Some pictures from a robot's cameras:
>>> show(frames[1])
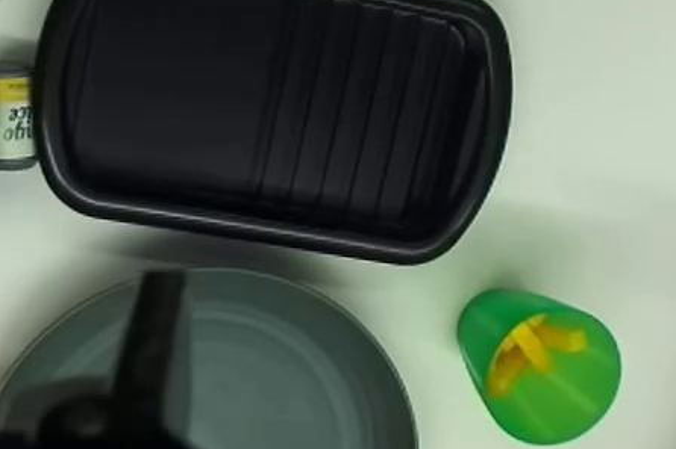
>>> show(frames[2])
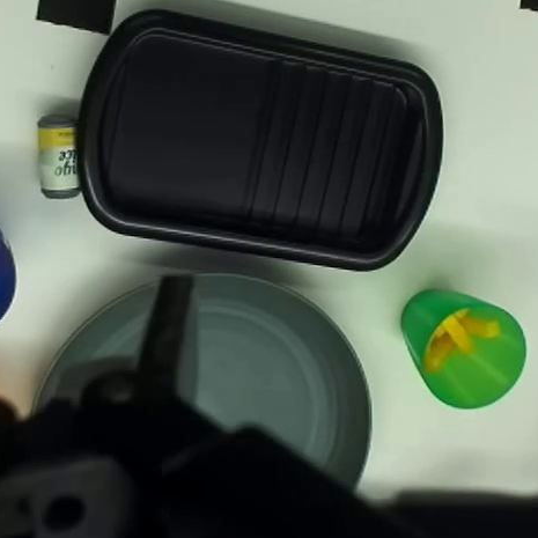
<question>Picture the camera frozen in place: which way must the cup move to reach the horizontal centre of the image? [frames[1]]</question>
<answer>Left.</answer>
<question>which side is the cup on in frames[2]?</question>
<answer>Right.</answer>
